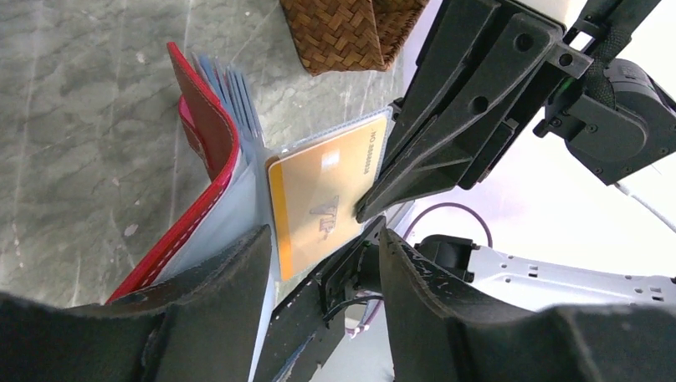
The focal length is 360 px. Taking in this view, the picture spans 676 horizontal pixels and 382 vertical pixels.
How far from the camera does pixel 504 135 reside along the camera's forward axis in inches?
7.94

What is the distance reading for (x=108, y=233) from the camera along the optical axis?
0.189 m

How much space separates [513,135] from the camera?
20.5 centimetres

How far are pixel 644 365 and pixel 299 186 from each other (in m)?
0.118

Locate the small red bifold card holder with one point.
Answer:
(204,130)

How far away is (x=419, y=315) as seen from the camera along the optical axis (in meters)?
0.077

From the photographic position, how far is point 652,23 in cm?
48.4

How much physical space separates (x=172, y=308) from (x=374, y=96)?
46.7cm

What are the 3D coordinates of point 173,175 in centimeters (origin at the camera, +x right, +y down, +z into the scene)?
(-10.1, -0.9, 22.2)

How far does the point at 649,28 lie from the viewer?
0.486 m

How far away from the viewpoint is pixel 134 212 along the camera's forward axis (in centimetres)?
20.2

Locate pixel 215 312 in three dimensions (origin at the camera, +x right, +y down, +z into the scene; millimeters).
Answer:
(-29, 28, 84)

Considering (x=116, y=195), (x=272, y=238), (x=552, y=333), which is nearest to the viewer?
(x=552, y=333)

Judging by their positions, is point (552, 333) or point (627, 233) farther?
point (627, 233)

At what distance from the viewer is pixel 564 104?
0.243m

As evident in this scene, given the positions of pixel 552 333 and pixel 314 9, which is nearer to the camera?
pixel 552 333

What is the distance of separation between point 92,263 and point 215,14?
0.170 metres

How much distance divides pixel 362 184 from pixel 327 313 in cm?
29.2

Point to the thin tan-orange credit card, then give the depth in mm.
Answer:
[319, 201], 154 mm
